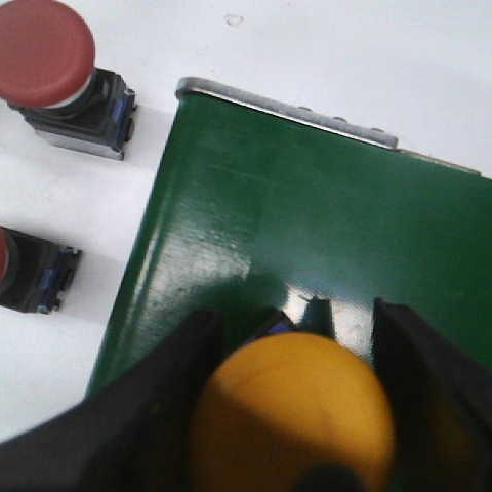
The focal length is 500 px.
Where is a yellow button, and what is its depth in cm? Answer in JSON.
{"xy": [290, 416], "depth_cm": 9.1}
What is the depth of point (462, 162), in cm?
25.6
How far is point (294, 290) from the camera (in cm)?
16.8
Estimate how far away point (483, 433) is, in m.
0.074
